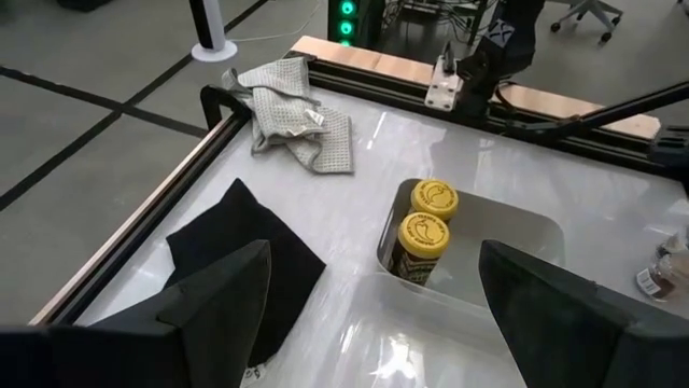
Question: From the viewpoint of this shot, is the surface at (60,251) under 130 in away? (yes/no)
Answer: yes

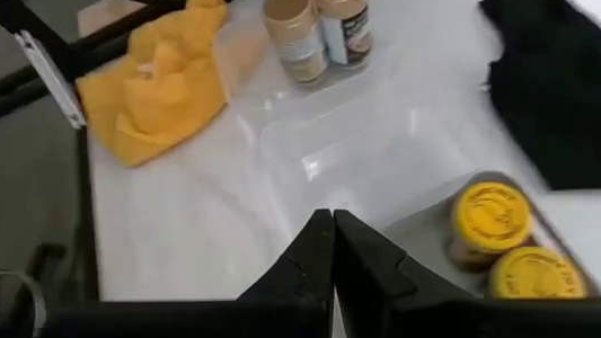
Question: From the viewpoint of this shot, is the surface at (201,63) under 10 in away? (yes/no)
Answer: no

